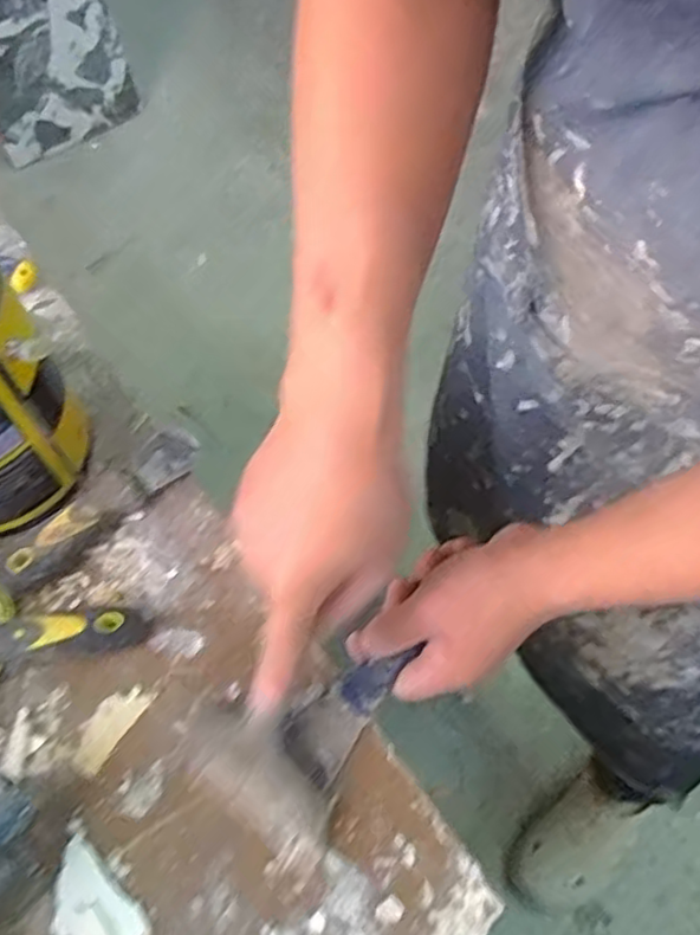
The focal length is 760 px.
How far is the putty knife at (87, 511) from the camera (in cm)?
53.5
